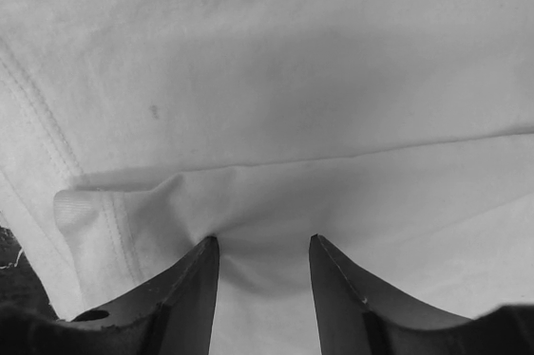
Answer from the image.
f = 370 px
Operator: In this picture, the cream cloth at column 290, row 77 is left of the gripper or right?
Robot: right
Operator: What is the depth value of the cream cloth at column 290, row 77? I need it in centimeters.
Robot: approximately 12.1 cm
